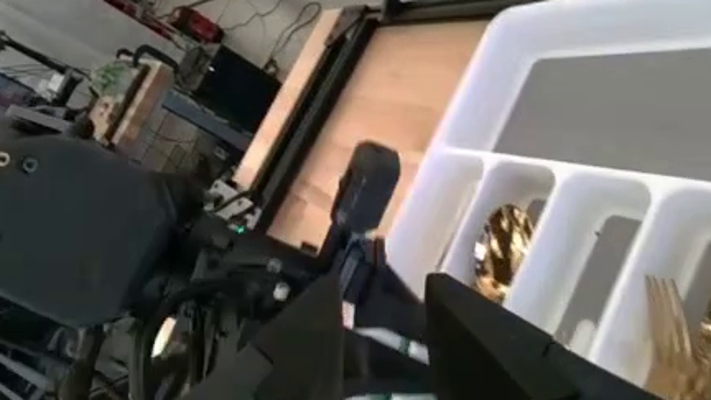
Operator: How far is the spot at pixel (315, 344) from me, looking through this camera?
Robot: 7.1 centimetres.
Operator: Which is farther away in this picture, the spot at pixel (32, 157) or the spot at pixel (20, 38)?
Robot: The spot at pixel (20, 38).
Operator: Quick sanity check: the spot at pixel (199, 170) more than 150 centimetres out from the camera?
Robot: Yes.
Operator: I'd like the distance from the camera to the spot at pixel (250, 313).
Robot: 22.7 centimetres.
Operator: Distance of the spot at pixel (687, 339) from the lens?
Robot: 27.6 centimetres.
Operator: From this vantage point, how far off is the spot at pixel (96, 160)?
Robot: 18.9 centimetres.
